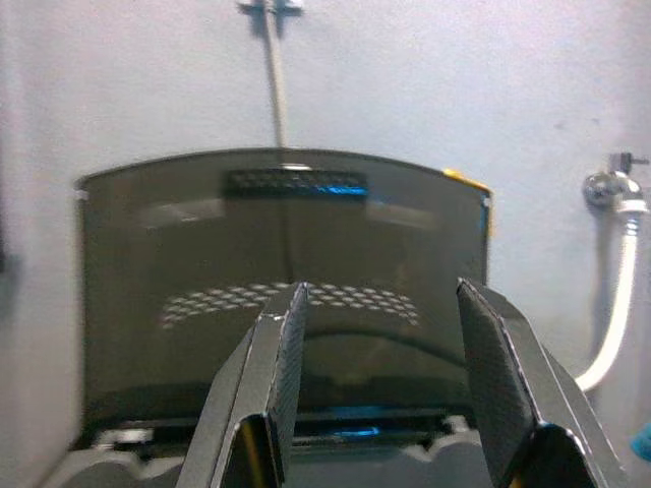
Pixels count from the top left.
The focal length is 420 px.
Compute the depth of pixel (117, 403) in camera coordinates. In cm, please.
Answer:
43.1 cm
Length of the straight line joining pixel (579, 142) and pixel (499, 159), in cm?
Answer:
13.9 cm
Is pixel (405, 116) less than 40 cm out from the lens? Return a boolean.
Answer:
False
